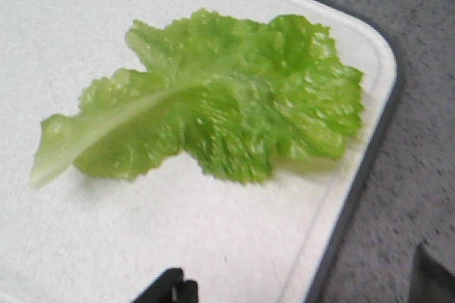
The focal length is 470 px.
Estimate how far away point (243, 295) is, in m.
0.210
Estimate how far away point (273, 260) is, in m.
0.220
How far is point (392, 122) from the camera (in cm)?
27.9
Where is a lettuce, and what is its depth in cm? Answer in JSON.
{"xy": [218, 107], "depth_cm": 23.4}
